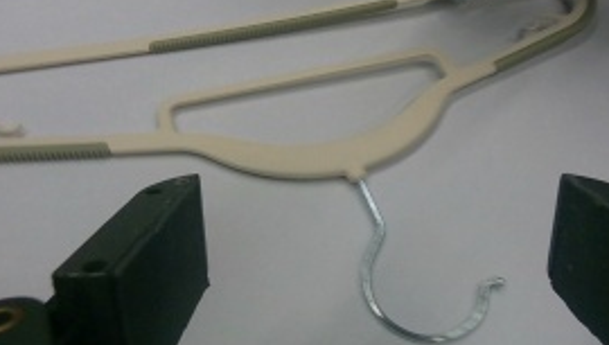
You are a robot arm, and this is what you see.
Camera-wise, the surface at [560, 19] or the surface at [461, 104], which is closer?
The surface at [461, 104] sits closer.
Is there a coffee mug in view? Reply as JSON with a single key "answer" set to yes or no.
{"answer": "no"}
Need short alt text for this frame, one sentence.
A beige plastic clothes hanger with a metal hook lies on a pale surface in front of two dark gripper jaws.
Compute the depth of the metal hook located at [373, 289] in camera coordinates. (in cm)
The depth is 18.6 cm.
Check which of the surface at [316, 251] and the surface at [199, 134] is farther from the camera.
It would be the surface at [199, 134].
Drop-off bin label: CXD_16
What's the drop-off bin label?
CXD_16
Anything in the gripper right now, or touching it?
No, the jaws are open and nothing is between them in contact.
